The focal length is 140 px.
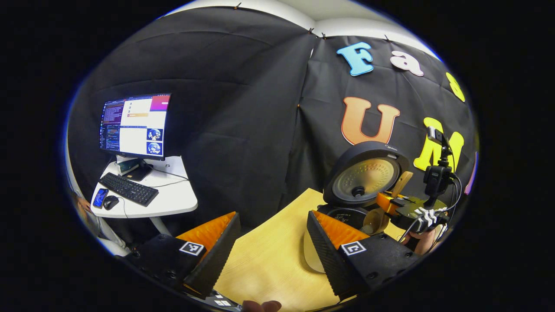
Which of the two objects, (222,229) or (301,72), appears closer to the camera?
(222,229)

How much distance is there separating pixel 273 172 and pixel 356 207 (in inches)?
22.73

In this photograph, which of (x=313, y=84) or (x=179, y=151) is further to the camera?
(x=313, y=84)

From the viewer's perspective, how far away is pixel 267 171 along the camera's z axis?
835 millimetres

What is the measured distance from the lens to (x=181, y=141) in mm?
603

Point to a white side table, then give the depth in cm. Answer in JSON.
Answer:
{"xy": [169, 201], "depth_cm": 31.6}

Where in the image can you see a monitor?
(134, 125)

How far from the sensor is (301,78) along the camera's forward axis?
720mm

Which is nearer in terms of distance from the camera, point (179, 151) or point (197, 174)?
point (179, 151)

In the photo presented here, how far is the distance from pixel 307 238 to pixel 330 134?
579mm

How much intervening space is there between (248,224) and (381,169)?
997 mm

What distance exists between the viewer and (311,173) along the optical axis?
0.802 m

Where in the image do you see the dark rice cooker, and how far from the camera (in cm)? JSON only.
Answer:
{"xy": [347, 216], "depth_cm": 34.4}

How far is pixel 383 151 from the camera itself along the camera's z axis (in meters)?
0.207

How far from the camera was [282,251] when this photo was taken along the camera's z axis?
30.1 centimetres

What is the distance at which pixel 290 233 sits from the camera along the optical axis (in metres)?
0.384

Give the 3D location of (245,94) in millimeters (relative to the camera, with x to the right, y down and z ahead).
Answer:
(-167, -381, 642)

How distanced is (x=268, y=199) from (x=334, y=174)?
0.714 metres

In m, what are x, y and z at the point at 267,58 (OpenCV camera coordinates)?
(-0.054, -0.648, 0.588)

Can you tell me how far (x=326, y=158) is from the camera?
27.93 inches
